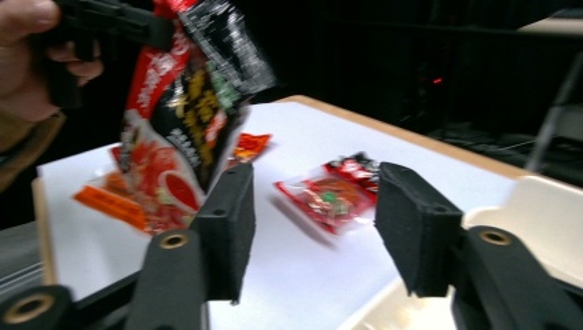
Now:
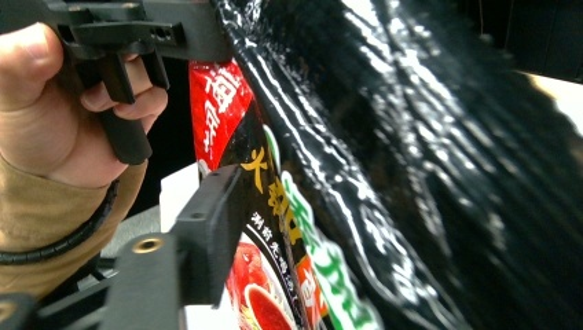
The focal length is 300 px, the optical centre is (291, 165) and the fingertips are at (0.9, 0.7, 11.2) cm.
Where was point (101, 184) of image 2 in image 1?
[30, 119]
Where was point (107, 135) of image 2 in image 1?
[48, 82]
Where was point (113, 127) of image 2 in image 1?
[57, 77]
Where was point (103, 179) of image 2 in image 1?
[34, 115]
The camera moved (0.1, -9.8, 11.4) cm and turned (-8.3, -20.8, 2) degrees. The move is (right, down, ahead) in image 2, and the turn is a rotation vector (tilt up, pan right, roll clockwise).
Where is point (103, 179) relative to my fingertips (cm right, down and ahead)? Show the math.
In image 1: (34, 115)
Lens distortion: small
With the camera's turn undone = (34, 115) rotated by (8.3, 20.8, -2) degrees = (177, 89)
Shift in y = 89 − 179 = -90 px
Pixels from centre = 89 − 165 = -76 px
Depth = (focal length × move down − pixels from centre × move ahead) ÷ shift = (300 × (-9.8) − (-76) × 11.4) ÷ (-90) = (-2940 − (-866.4)) ÷ (-90) = -2073.6 ÷ (-90) = 23.0 cm
Right of the camera = (x − centre x) × depth ÷ focal length = (103 − 291) × 23.0 ÷ 300 = -14.4 cm
Down from the camera = (y − centre y) × depth ÷ focal length = (179 − 165) × 23.0 ÷ 300 = 1.1 cm
Offset = (right, down, depth) − fingertips = (-14.4, 1.1, 23.0) − (0.9, 0.7, 11.2) = (-15.3, 0.4, 11.8) cm
Between the fingers? no
